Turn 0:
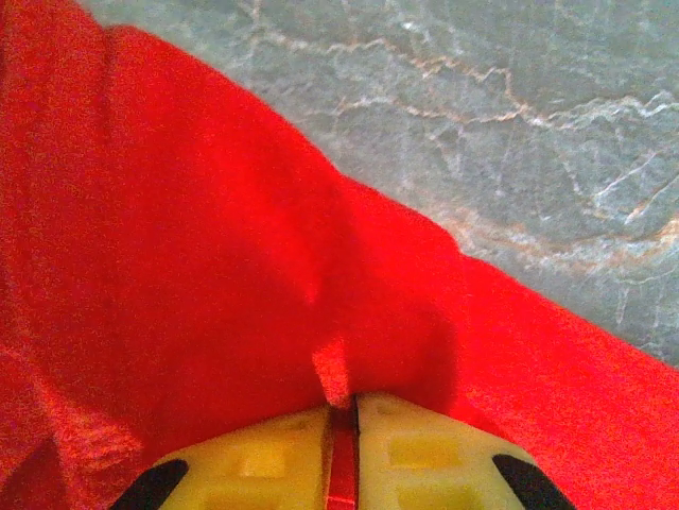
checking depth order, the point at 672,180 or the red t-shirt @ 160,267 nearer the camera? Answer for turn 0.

The red t-shirt @ 160,267

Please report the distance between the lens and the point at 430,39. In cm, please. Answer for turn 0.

Approx. 8.4 cm

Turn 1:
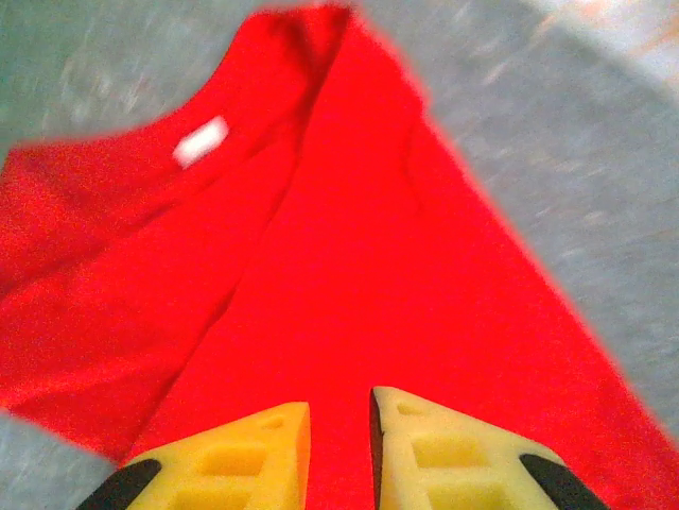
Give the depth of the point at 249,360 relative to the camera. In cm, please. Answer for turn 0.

Approx. 8.6 cm

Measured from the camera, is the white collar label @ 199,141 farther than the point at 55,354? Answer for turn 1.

Yes

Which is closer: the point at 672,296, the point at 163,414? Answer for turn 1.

The point at 163,414

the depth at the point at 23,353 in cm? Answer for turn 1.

Approx. 18.3 cm

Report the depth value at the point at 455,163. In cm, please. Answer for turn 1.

Approx. 28.8 cm

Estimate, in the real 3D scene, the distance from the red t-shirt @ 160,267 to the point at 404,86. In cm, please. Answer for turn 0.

Approx. 6.0 cm

